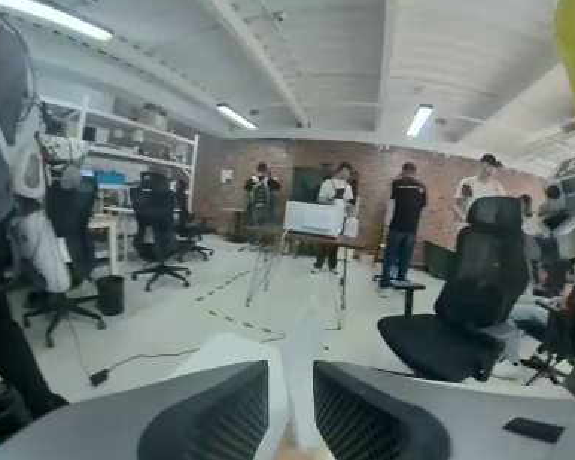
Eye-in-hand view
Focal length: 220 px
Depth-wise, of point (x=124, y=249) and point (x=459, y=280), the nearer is point (x=459, y=280).
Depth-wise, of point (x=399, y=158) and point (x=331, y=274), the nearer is point (x=331, y=274).
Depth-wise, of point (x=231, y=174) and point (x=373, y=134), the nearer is point (x=373, y=134).
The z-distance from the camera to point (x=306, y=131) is 16.7 ft.
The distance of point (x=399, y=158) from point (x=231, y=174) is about 13.2 ft.
